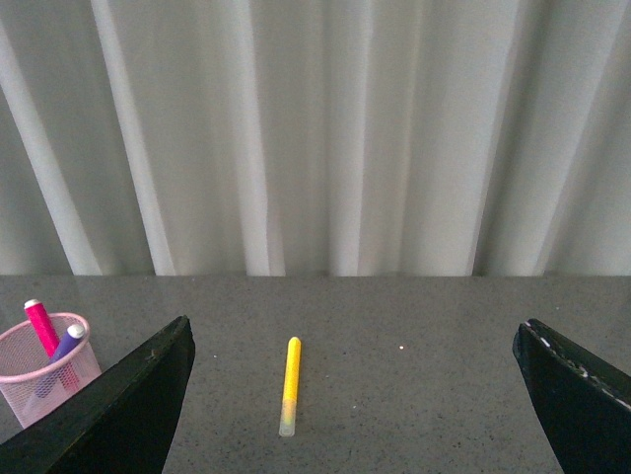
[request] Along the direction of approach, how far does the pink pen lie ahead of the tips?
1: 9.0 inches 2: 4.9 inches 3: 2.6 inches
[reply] 1
